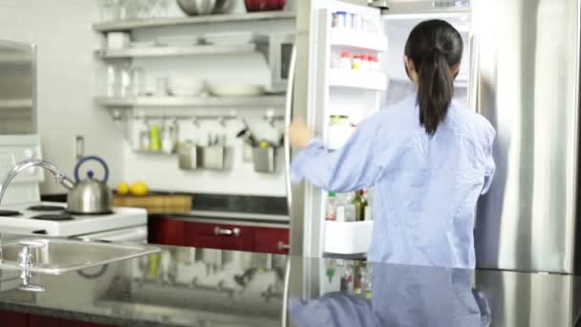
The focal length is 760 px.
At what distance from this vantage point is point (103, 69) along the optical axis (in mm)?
4828

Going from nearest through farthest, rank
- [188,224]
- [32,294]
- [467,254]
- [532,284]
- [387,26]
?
[32,294], [532,284], [467,254], [387,26], [188,224]

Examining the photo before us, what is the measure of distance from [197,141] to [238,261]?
2651mm

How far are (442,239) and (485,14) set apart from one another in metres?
1.01

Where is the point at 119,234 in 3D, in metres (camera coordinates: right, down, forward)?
(-0.85, 0.35, 3.77)

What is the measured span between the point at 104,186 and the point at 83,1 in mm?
1446

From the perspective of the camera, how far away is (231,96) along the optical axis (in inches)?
170

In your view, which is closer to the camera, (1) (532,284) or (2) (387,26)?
(1) (532,284)

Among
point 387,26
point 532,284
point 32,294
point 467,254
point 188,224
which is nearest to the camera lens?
point 32,294

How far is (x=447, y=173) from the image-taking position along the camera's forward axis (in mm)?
2422

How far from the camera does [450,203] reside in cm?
243

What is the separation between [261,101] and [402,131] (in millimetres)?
1886

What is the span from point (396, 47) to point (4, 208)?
2.08 m

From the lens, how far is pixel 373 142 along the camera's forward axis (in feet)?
8.10

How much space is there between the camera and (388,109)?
2459mm

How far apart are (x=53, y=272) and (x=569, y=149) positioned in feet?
6.41

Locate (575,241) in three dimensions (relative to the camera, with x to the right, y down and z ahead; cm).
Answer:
(110, 30, 292)

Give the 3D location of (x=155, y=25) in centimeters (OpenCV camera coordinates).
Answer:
(-82, -83, 458)

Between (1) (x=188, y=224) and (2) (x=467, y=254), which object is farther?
(1) (x=188, y=224)

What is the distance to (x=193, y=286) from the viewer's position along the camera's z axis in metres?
1.72

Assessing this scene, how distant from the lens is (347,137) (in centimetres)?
298

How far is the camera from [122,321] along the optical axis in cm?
137

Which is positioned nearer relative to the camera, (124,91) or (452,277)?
(452,277)
